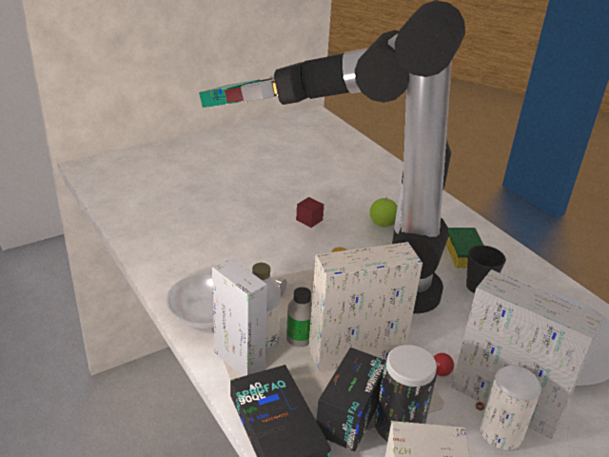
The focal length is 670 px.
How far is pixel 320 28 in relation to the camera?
6.198 ft

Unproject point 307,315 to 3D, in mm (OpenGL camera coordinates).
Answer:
(6, -148, -1148)

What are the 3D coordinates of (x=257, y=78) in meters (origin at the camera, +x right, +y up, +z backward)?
(-0.130, 0.414, -1.862)

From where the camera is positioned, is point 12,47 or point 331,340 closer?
point 331,340

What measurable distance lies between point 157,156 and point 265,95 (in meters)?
0.68

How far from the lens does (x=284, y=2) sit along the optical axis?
178.6 cm

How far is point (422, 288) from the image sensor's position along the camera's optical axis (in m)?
1.27

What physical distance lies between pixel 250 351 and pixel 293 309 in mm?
112

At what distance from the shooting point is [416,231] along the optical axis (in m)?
1.20

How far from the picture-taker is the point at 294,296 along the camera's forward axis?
114.3 centimetres

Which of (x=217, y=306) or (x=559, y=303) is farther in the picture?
(x=217, y=306)

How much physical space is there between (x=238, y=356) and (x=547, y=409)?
49.0 centimetres

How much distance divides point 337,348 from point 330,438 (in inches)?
6.14

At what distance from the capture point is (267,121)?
6.310 ft

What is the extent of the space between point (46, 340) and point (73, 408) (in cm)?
32.3

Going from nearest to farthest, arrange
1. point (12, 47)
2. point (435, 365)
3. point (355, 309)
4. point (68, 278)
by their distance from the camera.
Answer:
point (435, 365) → point (355, 309) → point (12, 47) → point (68, 278)

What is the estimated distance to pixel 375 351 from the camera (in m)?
1.15

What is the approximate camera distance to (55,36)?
1.51 meters

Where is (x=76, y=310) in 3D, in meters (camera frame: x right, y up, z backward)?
(-0.787, -0.284, -2.328)

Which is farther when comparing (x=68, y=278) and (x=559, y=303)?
(x=68, y=278)

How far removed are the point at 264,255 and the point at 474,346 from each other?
50.8cm

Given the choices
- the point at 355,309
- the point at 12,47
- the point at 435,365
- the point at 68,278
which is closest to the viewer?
the point at 435,365

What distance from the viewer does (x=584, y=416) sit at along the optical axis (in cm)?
109.5
